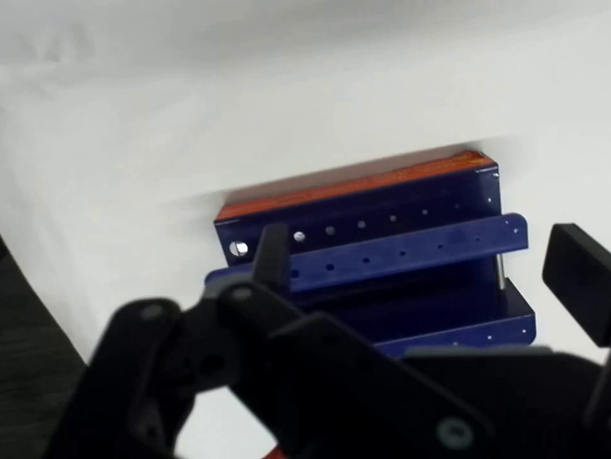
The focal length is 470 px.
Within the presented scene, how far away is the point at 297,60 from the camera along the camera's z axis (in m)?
0.324

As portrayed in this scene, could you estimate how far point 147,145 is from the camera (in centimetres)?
33.7

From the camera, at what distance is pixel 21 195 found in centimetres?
33.4

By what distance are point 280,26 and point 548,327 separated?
322 millimetres

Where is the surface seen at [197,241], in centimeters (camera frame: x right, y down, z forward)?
(-7.9, 0.9, 35.3)

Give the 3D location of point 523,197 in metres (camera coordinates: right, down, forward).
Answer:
(0.169, -0.024, 0.349)

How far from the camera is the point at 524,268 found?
1.203 ft

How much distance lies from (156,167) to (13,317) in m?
1.404

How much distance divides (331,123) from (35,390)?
161.8 cm

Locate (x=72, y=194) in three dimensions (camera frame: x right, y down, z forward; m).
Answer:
(-0.159, -0.024, 0.336)

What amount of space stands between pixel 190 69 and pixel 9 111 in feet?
0.389

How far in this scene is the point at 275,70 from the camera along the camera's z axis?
0.326 m

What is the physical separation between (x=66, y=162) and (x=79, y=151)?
1.2 cm

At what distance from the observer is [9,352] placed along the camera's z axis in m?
1.523

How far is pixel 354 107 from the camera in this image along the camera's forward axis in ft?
1.109

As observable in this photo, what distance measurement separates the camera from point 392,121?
34.0 cm

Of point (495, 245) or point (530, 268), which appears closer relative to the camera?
point (495, 245)

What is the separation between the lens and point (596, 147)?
0.331 metres

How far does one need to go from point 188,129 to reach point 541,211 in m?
0.273
